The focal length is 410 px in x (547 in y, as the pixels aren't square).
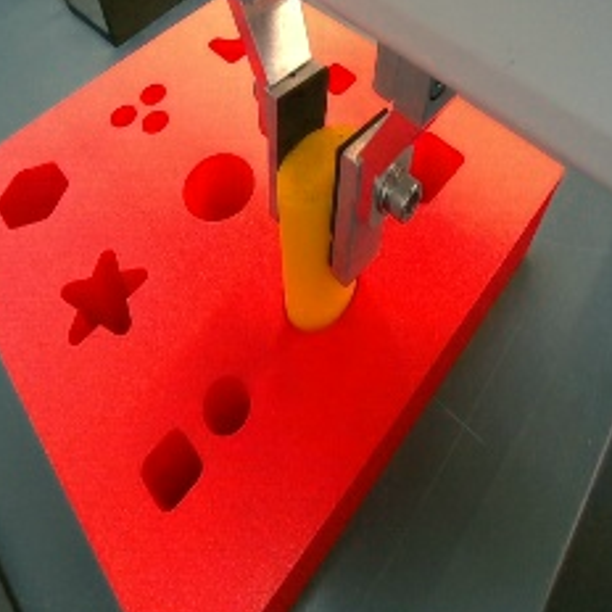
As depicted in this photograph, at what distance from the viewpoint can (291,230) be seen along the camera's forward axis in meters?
0.135

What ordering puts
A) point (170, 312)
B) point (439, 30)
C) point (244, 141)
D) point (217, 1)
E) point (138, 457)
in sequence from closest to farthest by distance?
point (439, 30), point (138, 457), point (170, 312), point (244, 141), point (217, 1)

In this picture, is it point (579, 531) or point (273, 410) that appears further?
point (579, 531)

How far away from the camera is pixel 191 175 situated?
20.2cm

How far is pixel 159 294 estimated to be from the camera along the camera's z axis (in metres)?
0.171

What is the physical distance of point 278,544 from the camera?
0.419 ft

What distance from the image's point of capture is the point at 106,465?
5.50 inches

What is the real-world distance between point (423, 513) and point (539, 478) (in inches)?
2.11

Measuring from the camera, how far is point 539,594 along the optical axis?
0.163 metres

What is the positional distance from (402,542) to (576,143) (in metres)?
0.146

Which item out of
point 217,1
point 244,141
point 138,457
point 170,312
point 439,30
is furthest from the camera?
point 217,1

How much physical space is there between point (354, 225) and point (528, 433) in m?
0.127

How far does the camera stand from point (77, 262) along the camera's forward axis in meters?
0.179

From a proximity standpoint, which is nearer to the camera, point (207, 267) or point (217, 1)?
point (207, 267)

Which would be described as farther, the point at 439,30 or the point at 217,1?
the point at 217,1

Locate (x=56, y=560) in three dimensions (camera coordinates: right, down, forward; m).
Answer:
(-0.107, 0.082, 0.172)

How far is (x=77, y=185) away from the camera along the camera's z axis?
0.201 meters

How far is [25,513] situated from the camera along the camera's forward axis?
7.10 inches

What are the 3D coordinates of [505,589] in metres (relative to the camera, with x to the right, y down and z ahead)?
(0.079, 0.085, 0.164)

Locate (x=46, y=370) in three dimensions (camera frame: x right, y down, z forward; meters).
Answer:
(-0.101, 0.019, 0.156)

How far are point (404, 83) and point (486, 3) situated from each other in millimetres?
32

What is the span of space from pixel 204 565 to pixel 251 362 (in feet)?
0.180

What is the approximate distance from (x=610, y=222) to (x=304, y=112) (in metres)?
0.212
